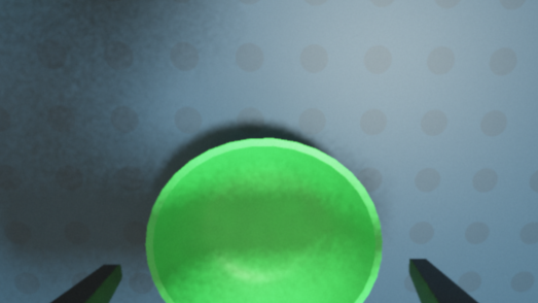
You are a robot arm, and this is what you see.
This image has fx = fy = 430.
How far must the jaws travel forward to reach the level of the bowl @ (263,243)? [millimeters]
46 mm or so.
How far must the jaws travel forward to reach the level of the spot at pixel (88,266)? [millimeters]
49 mm or so.
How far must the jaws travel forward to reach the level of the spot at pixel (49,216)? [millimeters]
49 mm or so.
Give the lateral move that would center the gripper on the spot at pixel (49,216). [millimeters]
Just about 106 mm to the left.
